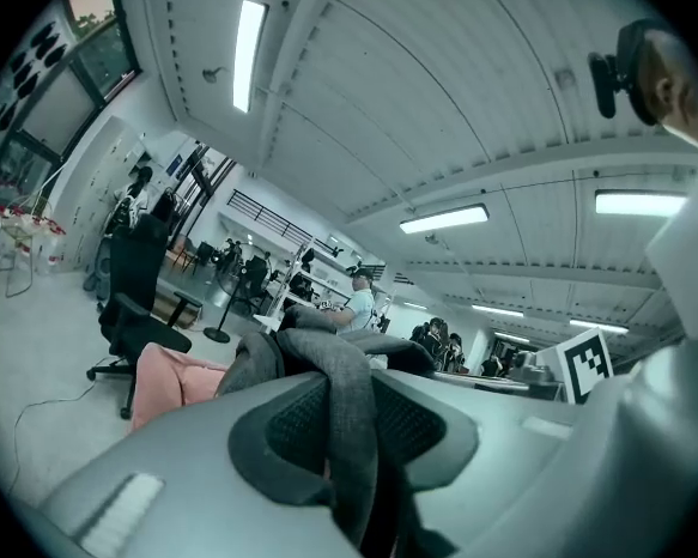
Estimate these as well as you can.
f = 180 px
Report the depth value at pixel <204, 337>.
The estimated depth of pixel <204, 337> from the camera is 204.6 cm.
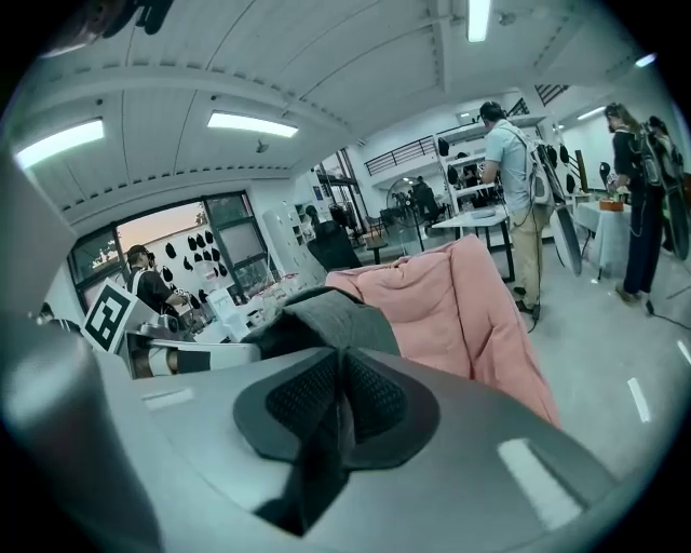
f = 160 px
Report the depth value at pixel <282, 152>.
The estimated depth of pixel <282, 152> from the camera is 281.4 cm.
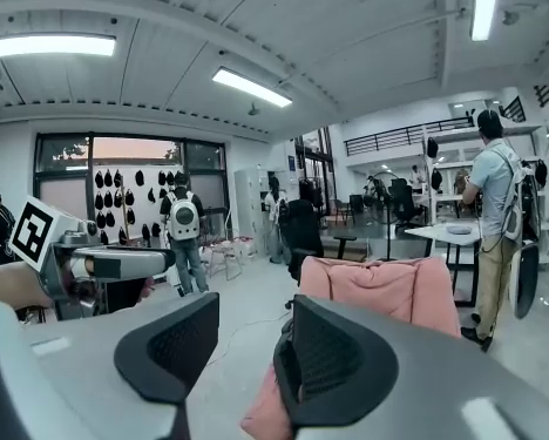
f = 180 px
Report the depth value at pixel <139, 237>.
The estimated depth of pixel <139, 237> from the camera is 248.9 cm.
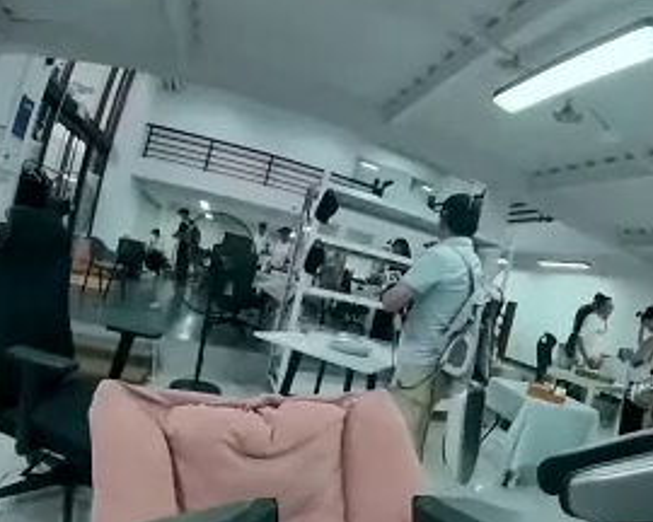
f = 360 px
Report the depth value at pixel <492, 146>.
The estimated depth of pixel <492, 146> from the camera is 365.3 cm.
